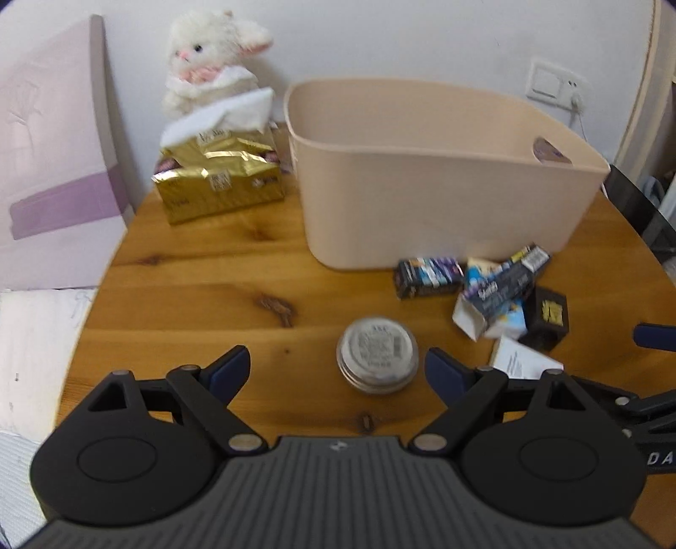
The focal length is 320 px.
whether the gold tissue pack at pixel (x=220, y=182) is farther from the viewer than the beige plastic bin at pixel (x=423, y=186)
(yes/no)
Answer:
Yes
Is the distance from the camera to the white box at pixel (x=522, y=359) greater than the distance to the white plush rabbit at pixel (x=211, y=55)? (yes/no)
Answer:
No
Of the two, the dark blue box at pixel (x=427, y=277) and the round silver tin at pixel (x=377, y=354), which is closest to the camera?
Answer:
The round silver tin
Is the distance from the camera to the point at (x=389, y=169) smaller than the distance from the camera to the round wooden table at pixel (x=211, y=287)? (yes/no)
Answer:
Yes
Taking the point at (x=517, y=327) as the reference, how far behind it is the point at (x=93, y=254) in depth in cm? Roughly is fine. Spell it out.
Answer:
Thirty centimetres
Distance between the round silver tin at pixel (x=377, y=354) and the white plush rabbit at pixel (x=211, y=55) please
Answer in cm. Roughly is fine. Spell it out.
Answer:
Forty-one centimetres
How far is the point at (x=105, y=248) from me, looking through this camera in cm? Roughly is fine. Spell it out.
Answer:
Fifty-one centimetres
